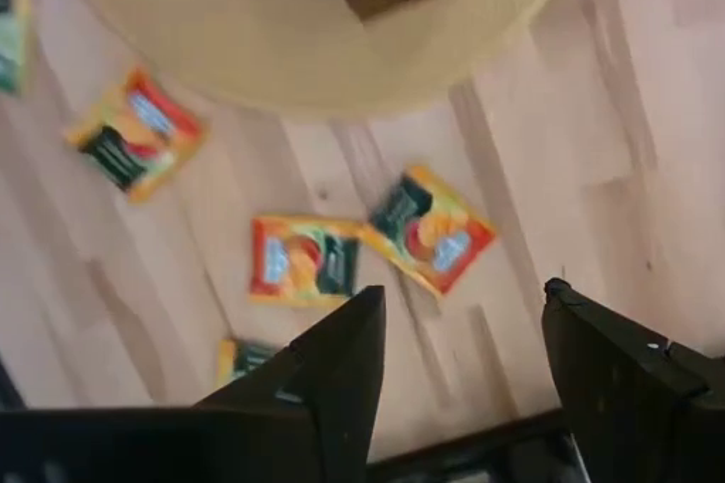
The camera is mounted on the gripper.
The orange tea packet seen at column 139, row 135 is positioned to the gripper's left.
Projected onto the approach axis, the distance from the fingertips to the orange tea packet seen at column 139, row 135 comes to 218 mm.
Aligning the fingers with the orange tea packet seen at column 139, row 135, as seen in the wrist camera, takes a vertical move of 6 mm up.
